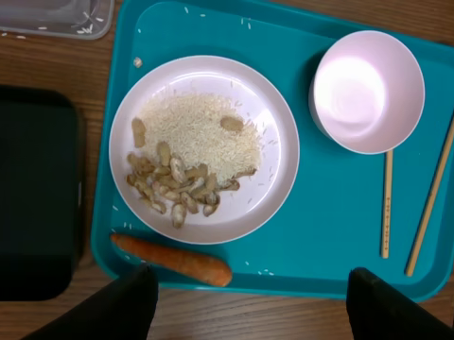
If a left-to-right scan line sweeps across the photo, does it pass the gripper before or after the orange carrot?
after

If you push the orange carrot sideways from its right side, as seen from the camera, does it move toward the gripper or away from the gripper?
away from the gripper

